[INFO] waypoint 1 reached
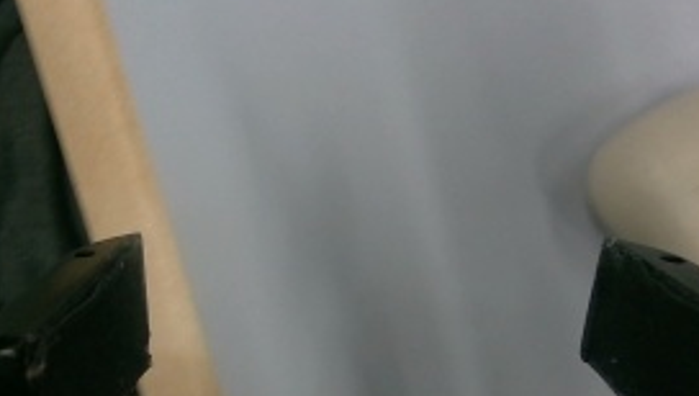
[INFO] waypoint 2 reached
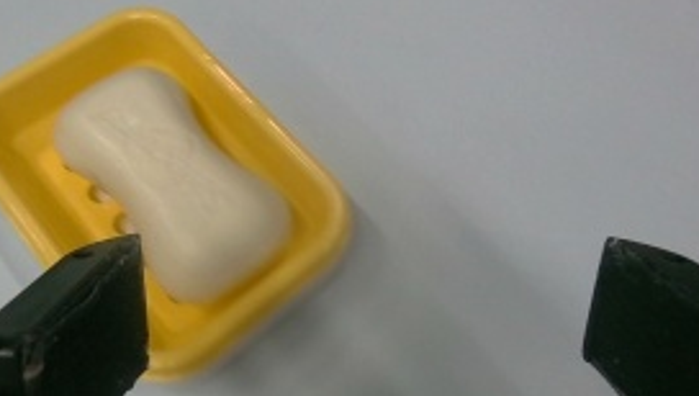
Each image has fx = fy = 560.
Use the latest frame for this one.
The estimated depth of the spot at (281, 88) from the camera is 25.5 cm.
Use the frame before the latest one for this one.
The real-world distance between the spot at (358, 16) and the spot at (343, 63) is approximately 1.5 cm.
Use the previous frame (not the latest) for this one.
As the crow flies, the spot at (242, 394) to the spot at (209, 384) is 1.2 cm.
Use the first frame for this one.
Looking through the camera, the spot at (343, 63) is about 17.7 cm away.
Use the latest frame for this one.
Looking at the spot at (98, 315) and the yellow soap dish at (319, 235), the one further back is the yellow soap dish at (319, 235).
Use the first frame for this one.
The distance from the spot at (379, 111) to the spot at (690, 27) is 9.7 cm.
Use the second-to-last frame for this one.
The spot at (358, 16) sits 17.7 cm from the camera.
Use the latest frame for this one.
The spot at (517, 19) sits 29.0 cm from the camera.
